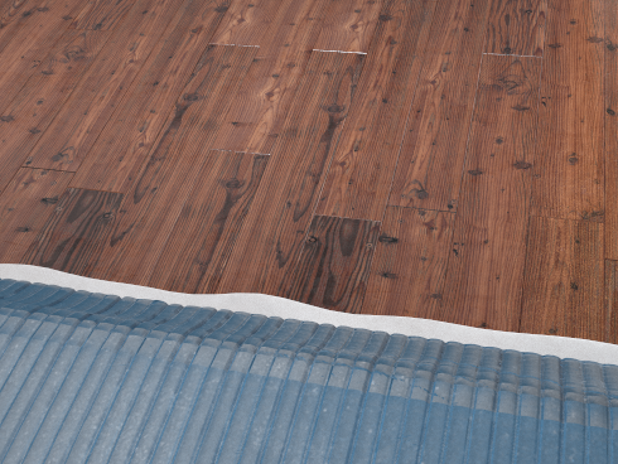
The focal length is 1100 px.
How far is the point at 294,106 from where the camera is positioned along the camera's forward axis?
2488 millimetres

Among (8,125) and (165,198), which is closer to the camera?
(165,198)

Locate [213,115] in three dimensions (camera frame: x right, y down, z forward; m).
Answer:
(-0.21, -0.26, 2.48)

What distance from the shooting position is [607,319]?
197 centimetres

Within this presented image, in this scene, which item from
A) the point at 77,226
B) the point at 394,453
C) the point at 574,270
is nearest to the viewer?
the point at 394,453

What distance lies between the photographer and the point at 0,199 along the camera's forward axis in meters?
2.31

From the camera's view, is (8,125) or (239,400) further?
(8,125)

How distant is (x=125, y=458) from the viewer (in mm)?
1438

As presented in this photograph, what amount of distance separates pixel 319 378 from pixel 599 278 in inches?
28.8

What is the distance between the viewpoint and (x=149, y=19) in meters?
2.83

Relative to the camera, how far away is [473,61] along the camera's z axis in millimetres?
2573

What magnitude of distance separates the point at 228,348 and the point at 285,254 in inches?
22.9

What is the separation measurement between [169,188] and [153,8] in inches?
30.2

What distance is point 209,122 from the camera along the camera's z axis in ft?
8.08

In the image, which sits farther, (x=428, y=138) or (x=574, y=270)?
(x=428, y=138)

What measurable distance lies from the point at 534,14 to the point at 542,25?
0.18ft

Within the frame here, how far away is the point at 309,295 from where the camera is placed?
6.73 feet

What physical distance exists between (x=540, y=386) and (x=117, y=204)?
41.4 inches

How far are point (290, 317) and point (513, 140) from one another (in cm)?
67

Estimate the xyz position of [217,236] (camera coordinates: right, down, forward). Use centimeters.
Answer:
(-18, 1, 218)

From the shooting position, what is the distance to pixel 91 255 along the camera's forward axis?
2.17 m

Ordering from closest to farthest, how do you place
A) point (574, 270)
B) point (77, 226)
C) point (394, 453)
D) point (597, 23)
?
point (394, 453)
point (574, 270)
point (77, 226)
point (597, 23)

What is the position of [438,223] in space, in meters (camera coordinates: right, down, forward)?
(0.24, -0.02, 2.17)
